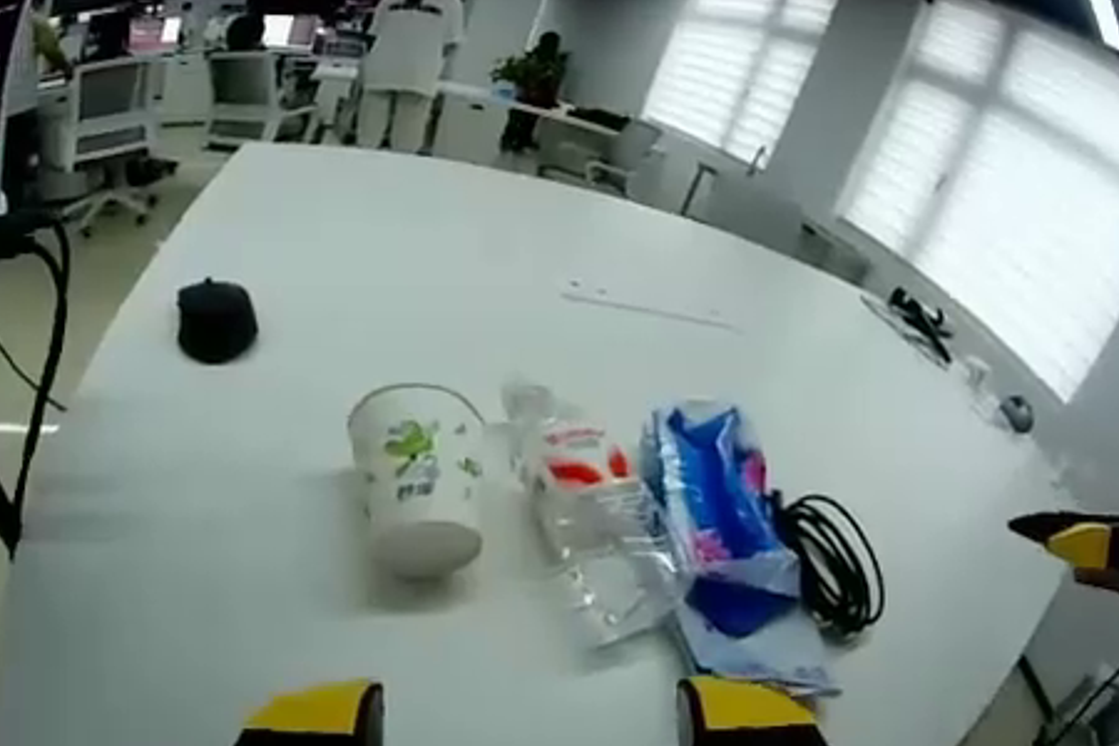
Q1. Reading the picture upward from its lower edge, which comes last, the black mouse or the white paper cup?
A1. The black mouse.

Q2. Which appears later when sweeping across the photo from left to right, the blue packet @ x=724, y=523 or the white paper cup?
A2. The blue packet.

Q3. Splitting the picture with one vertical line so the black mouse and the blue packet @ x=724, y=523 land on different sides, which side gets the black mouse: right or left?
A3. Left.

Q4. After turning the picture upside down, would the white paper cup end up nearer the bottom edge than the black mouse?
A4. No.

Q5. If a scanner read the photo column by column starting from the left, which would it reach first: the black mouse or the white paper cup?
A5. The black mouse.

